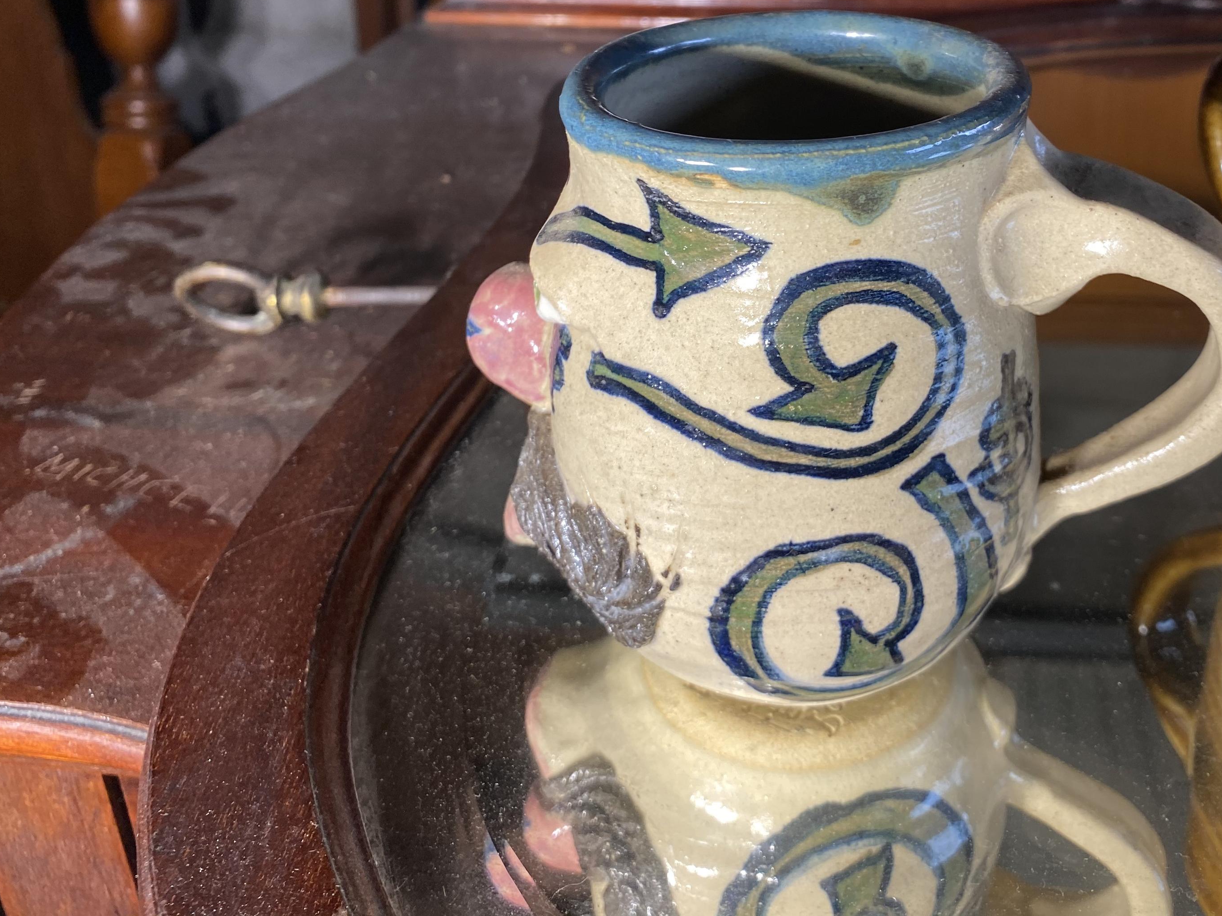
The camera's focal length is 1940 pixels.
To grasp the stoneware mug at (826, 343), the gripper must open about 11 cm.
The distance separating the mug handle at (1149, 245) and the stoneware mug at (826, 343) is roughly 6 cm.
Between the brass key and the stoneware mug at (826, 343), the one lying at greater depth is the brass key.
